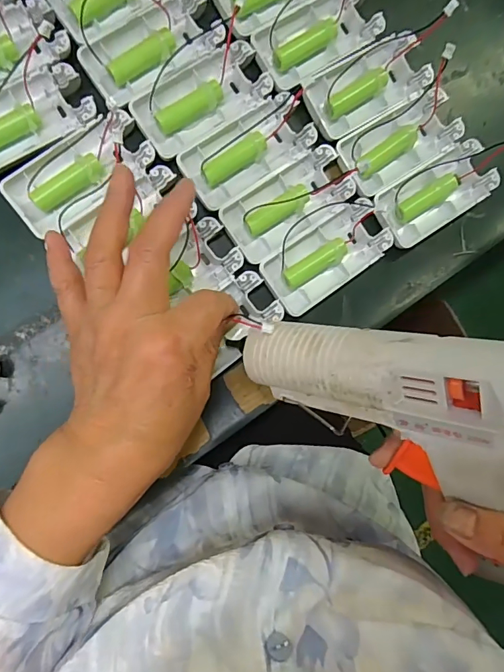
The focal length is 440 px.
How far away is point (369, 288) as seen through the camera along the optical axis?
0.32 m

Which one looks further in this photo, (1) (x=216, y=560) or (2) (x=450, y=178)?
(2) (x=450, y=178)

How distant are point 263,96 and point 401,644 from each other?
0.33 meters

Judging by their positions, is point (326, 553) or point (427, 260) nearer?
point (326, 553)

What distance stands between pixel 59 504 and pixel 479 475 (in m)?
0.21

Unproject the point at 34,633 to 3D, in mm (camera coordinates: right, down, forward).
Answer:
(-113, 154, 226)

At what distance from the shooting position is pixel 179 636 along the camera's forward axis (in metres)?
0.21

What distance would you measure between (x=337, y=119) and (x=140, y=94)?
0.14 m

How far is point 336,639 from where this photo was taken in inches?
8.42

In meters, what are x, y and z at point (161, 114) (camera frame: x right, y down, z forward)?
(-0.060, -0.148, 0.295)

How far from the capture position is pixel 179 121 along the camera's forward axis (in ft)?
0.98

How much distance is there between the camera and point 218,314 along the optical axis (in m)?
0.25

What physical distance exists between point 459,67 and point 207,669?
1.379 feet

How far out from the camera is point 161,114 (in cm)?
29.5

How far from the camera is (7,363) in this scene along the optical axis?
0.29 metres

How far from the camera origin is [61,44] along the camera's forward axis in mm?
285

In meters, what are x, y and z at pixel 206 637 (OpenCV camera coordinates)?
(-0.022, 0.149, 0.217)

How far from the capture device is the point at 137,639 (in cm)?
20.5

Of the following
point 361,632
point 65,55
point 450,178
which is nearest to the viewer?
point 361,632

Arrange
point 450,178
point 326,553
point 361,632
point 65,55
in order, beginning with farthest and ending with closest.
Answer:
point 450,178, point 65,55, point 326,553, point 361,632

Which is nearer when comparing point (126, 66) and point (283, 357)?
point (283, 357)

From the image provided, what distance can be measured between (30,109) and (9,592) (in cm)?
28.1

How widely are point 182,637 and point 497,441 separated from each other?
0.575 ft
